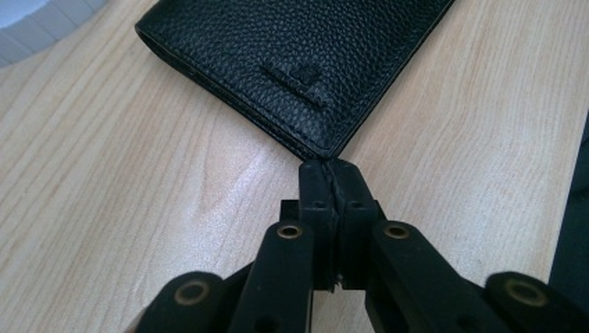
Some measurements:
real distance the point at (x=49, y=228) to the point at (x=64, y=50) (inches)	3.0
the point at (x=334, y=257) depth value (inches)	3.2
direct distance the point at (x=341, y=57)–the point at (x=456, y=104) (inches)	2.2
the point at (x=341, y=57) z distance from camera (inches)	4.5
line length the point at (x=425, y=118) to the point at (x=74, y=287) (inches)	5.9
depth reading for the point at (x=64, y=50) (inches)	5.1
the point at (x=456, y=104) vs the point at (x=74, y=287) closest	point at (x=74, y=287)
